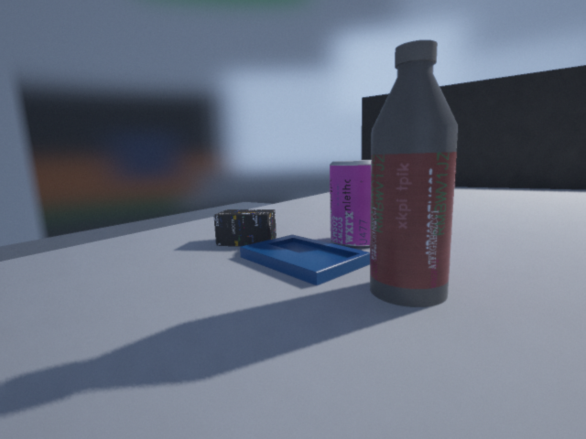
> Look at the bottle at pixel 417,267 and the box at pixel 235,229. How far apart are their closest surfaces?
172 millimetres
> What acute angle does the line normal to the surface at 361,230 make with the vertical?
90 degrees
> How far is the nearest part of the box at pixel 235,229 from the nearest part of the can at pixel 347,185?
80 millimetres
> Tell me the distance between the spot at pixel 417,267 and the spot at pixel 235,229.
260 millimetres
